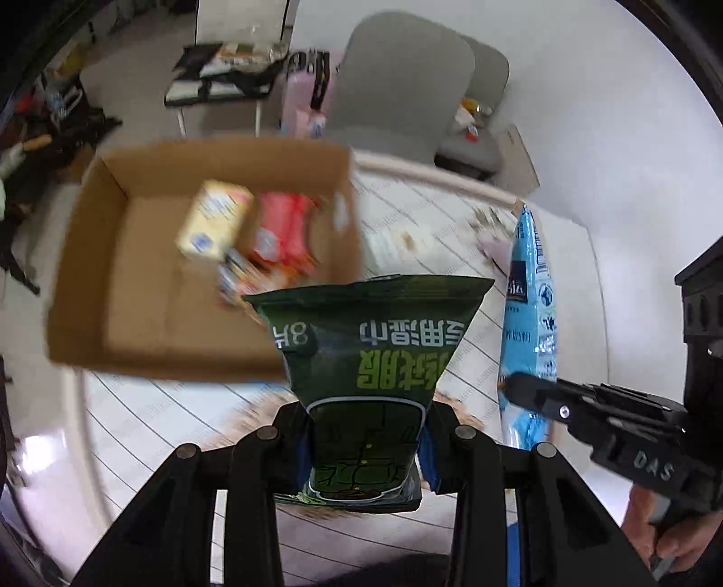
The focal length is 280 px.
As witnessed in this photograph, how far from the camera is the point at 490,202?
0.48 metres

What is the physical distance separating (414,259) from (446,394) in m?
0.20

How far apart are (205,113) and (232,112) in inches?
6.54

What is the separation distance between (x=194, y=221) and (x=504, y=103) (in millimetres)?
1380

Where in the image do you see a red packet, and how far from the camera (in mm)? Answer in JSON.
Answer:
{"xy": [283, 233], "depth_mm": 310}

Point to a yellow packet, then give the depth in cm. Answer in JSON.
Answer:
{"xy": [215, 219], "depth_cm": 27.7}

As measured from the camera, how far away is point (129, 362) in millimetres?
250

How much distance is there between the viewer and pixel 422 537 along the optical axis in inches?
12.82

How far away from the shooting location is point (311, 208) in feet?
1.09

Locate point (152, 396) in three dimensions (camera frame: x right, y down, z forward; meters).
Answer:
(-0.266, 0.113, 0.262)

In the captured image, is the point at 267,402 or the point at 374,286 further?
the point at 267,402

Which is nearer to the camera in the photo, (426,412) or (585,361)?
(426,412)

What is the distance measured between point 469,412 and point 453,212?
0.33 m

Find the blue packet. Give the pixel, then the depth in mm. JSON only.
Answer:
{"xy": [529, 298], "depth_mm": 141}

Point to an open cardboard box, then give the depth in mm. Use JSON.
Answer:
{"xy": [136, 289], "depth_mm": 270}

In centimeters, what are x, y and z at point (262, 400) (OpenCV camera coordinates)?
(-12.3, 11.3, 30.7)

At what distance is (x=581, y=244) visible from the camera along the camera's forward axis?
23.14 inches

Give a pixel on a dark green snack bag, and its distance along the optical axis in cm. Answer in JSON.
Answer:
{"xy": [371, 343], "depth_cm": 7.8}

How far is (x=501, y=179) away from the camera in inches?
39.83

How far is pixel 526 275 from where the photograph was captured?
14.0cm

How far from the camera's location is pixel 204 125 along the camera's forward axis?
1.06m

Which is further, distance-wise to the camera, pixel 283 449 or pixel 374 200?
pixel 374 200
